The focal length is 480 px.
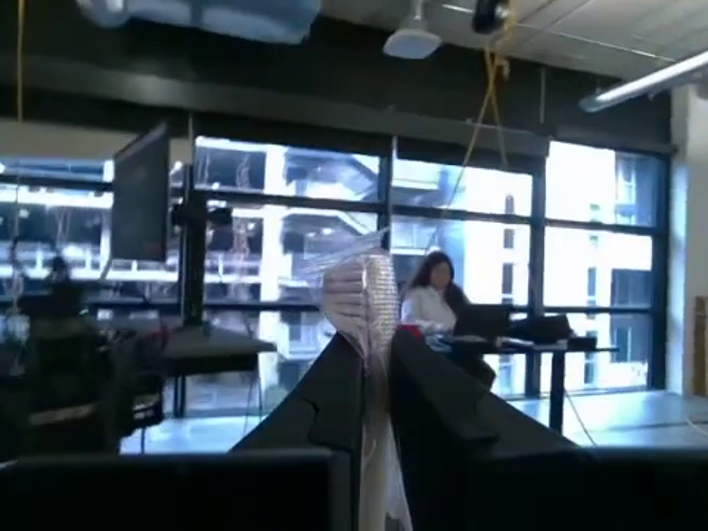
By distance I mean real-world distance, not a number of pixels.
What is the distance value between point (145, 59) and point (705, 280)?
4.89 m

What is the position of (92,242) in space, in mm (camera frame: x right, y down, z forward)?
(-1701, -149, 3003)

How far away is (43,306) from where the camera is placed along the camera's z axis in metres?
0.48

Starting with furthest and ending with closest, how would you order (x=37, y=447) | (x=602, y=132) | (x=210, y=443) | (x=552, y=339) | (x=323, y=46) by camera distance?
(x=602, y=132) > (x=323, y=46) > (x=210, y=443) > (x=552, y=339) > (x=37, y=447)

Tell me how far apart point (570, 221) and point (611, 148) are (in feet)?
2.60

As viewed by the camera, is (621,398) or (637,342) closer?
(621,398)

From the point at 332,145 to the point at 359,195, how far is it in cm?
43.4

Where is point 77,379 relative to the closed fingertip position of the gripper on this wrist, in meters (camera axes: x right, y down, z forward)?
(-0.276, 0.093, 0.341)

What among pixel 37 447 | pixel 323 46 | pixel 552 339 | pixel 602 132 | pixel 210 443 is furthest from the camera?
pixel 602 132

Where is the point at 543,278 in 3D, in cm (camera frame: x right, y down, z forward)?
(163.2, 10.8, 418.4)

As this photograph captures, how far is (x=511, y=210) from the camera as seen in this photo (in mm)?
4109

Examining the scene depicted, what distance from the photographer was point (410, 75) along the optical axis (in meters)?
3.70

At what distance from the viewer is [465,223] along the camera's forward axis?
3976 millimetres

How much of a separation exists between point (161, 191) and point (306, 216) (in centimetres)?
261.0

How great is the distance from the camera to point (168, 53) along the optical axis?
3.10 meters

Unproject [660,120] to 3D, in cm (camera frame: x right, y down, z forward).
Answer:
(282.6, -134.6, 448.9)

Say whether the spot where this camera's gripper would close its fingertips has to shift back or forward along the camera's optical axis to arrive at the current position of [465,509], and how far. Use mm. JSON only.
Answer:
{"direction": "back", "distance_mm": 52}

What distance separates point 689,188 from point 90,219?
4898mm

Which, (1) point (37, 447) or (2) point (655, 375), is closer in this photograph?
(1) point (37, 447)

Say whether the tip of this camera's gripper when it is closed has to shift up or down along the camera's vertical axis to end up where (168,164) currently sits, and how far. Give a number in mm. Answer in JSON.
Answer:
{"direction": "up", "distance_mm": 235}

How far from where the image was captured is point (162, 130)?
3.335 ft

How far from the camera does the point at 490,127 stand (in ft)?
12.97

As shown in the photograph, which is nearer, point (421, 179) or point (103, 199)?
point (103, 199)

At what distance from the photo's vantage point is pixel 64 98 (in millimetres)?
2923

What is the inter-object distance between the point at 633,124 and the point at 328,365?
16.952 ft

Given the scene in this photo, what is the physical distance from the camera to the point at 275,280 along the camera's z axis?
3541 mm

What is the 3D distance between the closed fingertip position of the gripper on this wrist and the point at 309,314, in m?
3.54
